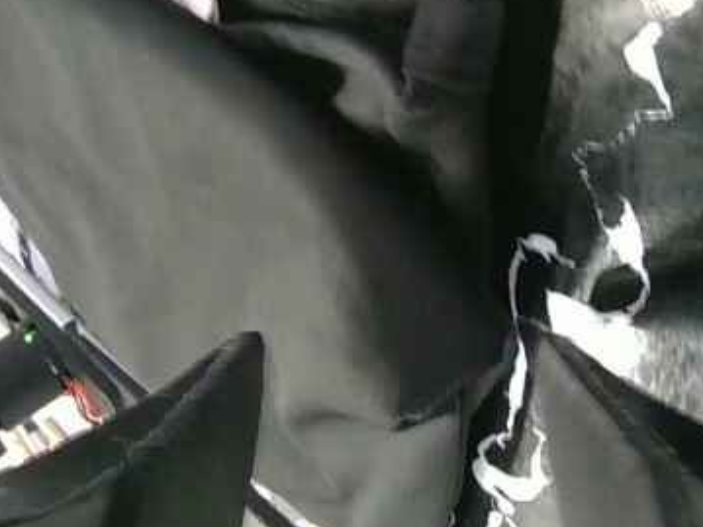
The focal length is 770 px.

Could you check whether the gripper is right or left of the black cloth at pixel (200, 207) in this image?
right
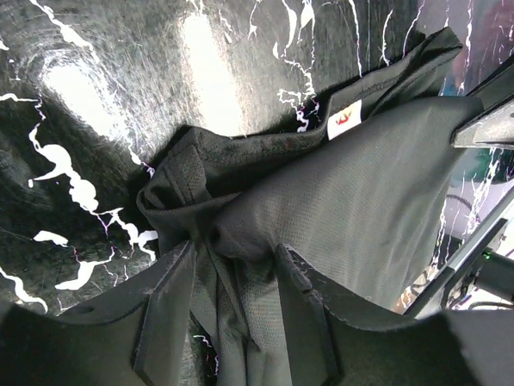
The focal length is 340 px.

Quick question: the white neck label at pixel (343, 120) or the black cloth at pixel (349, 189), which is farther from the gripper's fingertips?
the white neck label
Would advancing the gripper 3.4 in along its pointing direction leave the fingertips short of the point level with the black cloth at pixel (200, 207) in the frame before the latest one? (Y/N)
N
